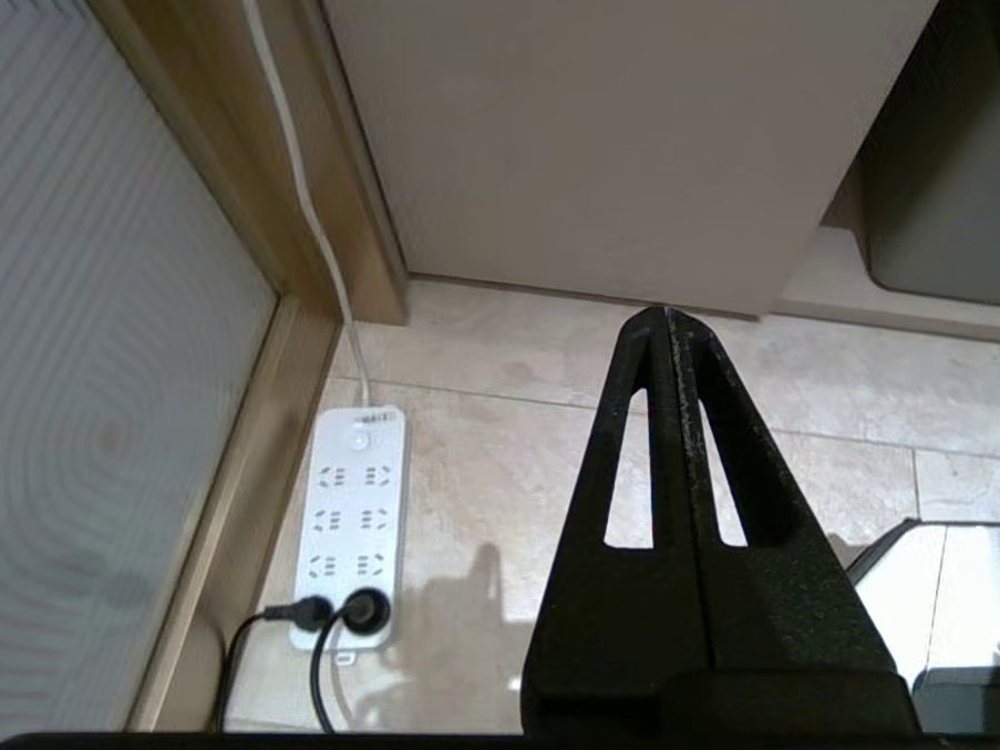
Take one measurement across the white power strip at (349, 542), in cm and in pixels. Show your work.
Actual size ≈ 24.5 cm
Edge pixels: (344, 651), (357, 407)
Size in the image = √((357 - 344)² + (651 - 407)²) = 244 px
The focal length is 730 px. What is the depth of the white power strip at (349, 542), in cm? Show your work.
Depth = focal length × actual size / size in the image = 730 × 24.5 / 244 = 73.3 cm
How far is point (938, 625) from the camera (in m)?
0.481
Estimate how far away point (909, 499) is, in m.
0.781
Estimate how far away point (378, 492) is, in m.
0.748
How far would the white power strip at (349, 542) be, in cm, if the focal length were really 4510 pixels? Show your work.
Depth = focal length × actual size / size in the image = 4510 × 24.5 / 244 = 452.8 cm
